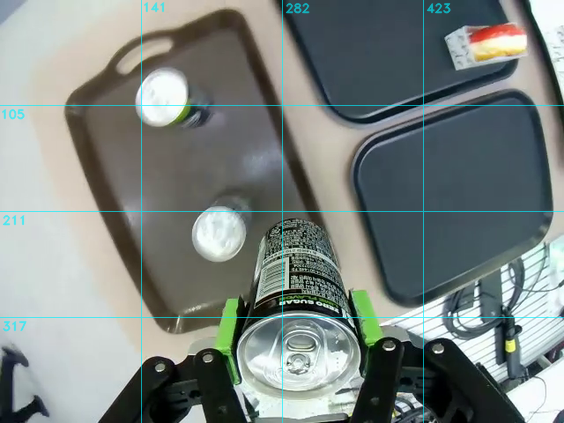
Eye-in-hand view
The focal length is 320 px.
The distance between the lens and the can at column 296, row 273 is 13.9 centimetres.
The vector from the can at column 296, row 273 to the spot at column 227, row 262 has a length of 31.8 centimetres.
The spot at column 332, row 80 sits 37.6 centimetres from the camera.
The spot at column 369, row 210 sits 42.5 centimetres from the camera.
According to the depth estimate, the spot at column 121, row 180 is 40.7 centimetres from the camera.
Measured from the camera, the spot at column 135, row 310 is 46.7 centimetres away.
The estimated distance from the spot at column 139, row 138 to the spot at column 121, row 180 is 6.6 centimetres.
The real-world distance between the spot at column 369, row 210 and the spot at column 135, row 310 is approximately 39.7 centimetres.
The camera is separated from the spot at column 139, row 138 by 39.1 centimetres.
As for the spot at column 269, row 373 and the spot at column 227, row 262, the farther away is the spot at column 227, row 262.
